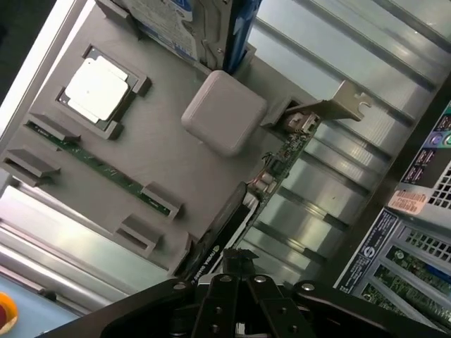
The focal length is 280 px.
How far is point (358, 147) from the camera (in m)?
0.27
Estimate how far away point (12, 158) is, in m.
0.23
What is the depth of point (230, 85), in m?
0.11
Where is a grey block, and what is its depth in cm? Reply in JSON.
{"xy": [135, 234], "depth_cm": 23.4}
